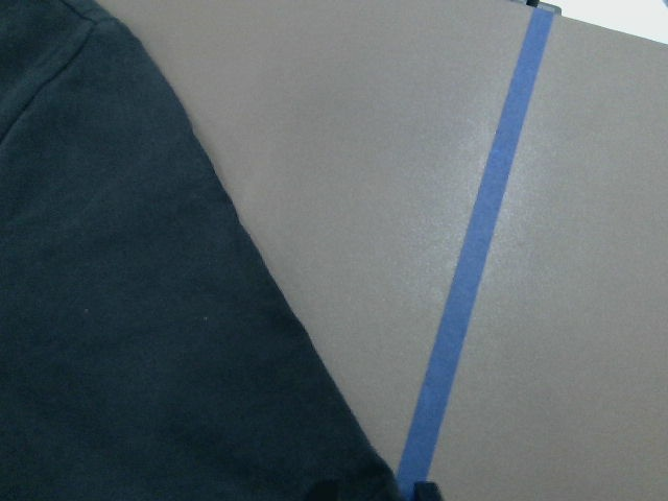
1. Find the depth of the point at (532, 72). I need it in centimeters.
Depth: 22.2 centimeters.
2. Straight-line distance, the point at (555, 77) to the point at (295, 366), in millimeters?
Roughly 174 millimeters in a straight line.
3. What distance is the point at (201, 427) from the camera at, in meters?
0.164 meters.
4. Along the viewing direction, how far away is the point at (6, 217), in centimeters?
That's 18.5 centimeters.
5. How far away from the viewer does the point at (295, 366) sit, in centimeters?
Around 17.2 centimeters.
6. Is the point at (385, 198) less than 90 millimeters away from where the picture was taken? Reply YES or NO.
NO
